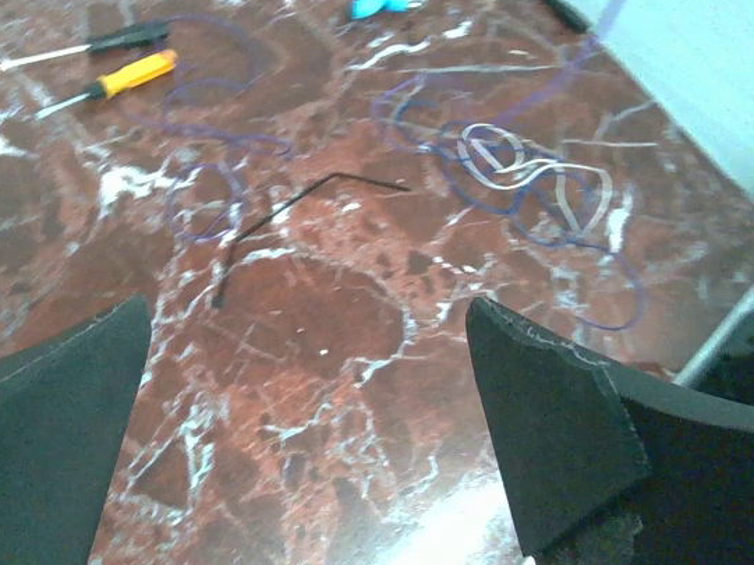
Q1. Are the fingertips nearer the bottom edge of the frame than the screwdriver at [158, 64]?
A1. Yes

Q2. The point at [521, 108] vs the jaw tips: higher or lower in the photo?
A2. Higher

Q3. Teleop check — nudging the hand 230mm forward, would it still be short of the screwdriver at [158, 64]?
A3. Yes

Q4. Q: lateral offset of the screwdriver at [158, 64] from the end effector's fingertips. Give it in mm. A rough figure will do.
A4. Left 128mm

